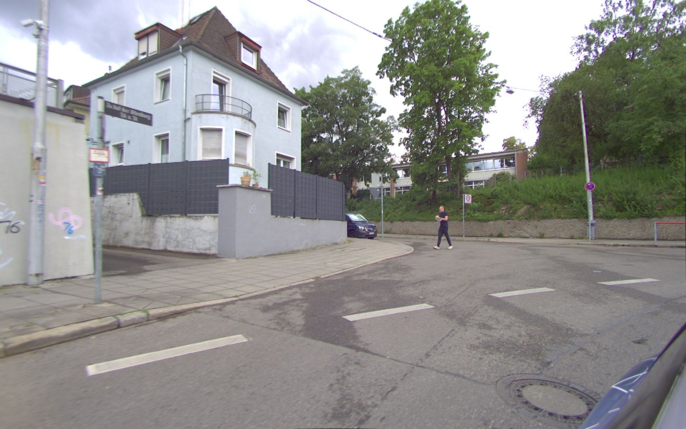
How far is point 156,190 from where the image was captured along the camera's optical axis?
41.9ft

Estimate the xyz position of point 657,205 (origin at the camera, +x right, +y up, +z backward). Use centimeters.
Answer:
(1679, 28, -1865)

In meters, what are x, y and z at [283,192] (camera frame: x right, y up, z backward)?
(-2.08, 0.65, -13.49)

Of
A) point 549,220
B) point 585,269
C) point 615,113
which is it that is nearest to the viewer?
point 585,269

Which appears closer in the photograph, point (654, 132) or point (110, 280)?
point (110, 280)

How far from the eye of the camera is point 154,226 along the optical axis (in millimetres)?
12384

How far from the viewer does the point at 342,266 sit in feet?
32.4

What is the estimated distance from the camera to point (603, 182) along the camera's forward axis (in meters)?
21.6

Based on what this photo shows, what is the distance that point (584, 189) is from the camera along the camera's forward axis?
22.2 metres

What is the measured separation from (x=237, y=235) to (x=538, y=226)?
66.1 feet

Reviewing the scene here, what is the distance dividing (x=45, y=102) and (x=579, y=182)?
86.9 feet

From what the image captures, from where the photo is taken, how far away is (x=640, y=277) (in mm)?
7748

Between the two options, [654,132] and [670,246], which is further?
[654,132]

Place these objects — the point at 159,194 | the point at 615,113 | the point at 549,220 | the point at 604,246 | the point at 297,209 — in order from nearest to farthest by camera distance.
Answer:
1. the point at 159,194
2. the point at 297,209
3. the point at 604,246
4. the point at 549,220
5. the point at 615,113

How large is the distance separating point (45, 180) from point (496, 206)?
25838 millimetres

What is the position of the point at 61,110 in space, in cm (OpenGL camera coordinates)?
(-599, 209, -768)

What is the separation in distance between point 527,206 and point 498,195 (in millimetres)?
2704

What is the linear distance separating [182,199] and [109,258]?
3.19 meters

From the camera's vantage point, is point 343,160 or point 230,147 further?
point 343,160

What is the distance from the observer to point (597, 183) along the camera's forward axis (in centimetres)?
2203

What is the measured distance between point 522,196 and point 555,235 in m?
3.65

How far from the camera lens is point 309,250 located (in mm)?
14044

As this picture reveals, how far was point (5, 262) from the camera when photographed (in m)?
6.56
